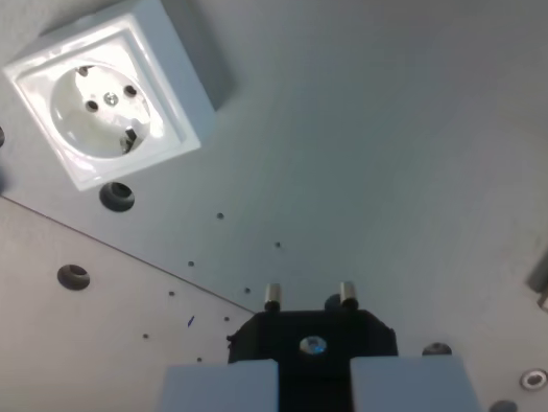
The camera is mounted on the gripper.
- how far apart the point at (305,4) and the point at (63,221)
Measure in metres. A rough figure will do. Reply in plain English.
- The point at (305,4) and the point at (63,221) sit about 0.17 metres from each other.
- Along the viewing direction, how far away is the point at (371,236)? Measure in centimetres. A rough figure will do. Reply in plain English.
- The point at (371,236) lies at roughly 35 centimetres from the camera.
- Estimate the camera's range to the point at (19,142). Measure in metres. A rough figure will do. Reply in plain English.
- The estimated depth of the point at (19,142) from the camera is 0.33 metres.
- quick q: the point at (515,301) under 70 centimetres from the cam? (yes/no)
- yes
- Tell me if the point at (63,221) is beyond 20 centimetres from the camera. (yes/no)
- yes
